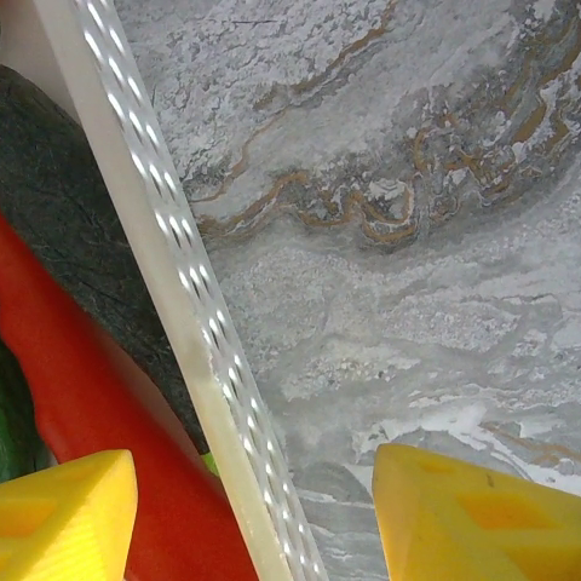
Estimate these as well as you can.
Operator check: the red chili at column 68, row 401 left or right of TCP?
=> Left.
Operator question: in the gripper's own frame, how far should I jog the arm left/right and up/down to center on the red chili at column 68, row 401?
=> Left: 5.8 centimeters and down: 2.2 centimeters.
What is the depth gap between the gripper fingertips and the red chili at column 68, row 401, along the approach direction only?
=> 4.9 centimeters.
